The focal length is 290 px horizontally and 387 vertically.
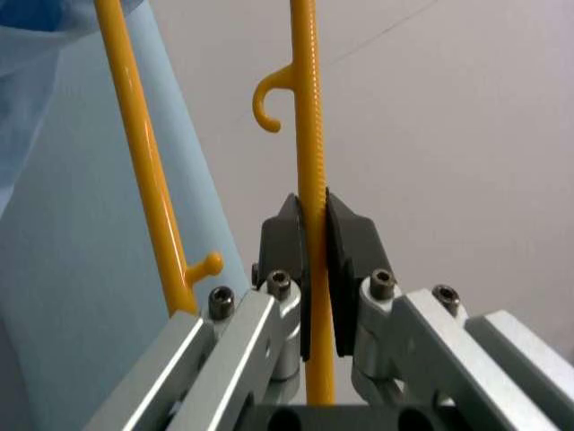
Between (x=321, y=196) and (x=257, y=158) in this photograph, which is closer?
(x=321, y=196)

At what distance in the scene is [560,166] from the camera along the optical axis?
577 millimetres

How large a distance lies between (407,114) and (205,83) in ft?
1.429

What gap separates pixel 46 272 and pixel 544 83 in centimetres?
98.1

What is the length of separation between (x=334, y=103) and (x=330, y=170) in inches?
4.14

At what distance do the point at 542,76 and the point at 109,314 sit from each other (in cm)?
88.8

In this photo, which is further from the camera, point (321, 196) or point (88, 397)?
point (88, 397)

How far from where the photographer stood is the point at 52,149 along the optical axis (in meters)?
0.541

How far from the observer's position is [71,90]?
0.559 m

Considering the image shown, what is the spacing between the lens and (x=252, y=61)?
24.37 inches

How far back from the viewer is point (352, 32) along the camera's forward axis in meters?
0.605

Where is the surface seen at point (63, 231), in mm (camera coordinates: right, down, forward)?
(-401, 19, 522)

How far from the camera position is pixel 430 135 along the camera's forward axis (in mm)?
610

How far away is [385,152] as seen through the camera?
617mm

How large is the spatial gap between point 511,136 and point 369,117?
290mm

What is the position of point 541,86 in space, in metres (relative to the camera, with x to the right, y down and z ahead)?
(0.513, -0.195, 0.573)

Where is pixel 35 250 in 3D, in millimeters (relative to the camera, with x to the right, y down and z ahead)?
(-444, 44, 512)

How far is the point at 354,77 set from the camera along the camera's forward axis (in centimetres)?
60.9

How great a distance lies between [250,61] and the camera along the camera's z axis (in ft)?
2.031

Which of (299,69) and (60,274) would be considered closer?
(299,69)

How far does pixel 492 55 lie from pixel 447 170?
0.190 metres
